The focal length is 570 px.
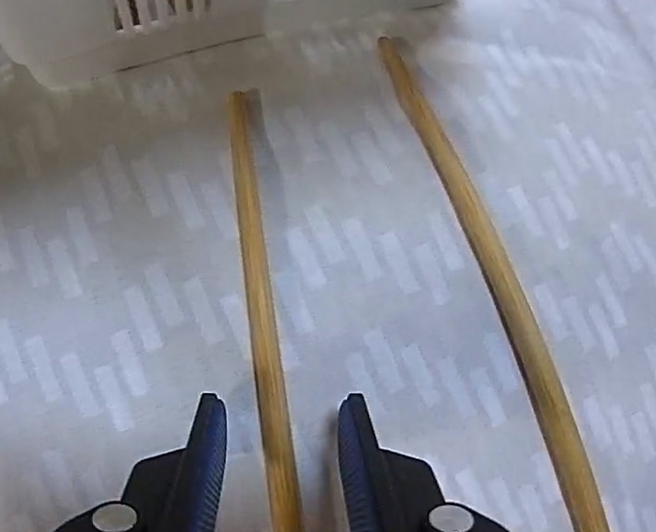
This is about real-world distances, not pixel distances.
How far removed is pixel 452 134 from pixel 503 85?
0.03 m

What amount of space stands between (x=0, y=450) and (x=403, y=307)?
10.8 centimetres

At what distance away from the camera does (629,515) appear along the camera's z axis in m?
0.14

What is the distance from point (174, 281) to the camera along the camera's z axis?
13.4cm

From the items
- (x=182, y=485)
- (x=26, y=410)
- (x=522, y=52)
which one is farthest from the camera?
(x=522, y=52)

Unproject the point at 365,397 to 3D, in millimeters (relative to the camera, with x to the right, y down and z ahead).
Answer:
(9, 32, 135)

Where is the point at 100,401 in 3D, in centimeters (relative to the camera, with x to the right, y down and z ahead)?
(-5.4, 3.3, 12.4)

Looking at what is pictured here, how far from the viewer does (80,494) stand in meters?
0.12

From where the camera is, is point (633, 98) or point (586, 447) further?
point (633, 98)

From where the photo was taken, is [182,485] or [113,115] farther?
[113,115]

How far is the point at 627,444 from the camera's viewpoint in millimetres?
142

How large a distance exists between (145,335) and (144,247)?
2.2 cm

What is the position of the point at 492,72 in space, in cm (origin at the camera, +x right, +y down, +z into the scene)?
(5.2, -6.0, 16.3)

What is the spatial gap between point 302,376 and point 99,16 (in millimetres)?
99

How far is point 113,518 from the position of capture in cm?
7.5

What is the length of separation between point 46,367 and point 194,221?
0.171 feet

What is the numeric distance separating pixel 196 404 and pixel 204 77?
0.09 meters

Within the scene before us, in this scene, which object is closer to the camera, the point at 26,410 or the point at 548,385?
the point at 26,410

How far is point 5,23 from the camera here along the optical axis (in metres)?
0.11

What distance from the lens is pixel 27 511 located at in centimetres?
11.5

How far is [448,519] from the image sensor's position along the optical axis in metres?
0.08

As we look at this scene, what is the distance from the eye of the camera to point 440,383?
138 mm

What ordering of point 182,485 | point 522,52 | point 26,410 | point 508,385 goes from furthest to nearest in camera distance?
1. point 522,52
2. point 508,385
3. point 26,410
4. point 182,485
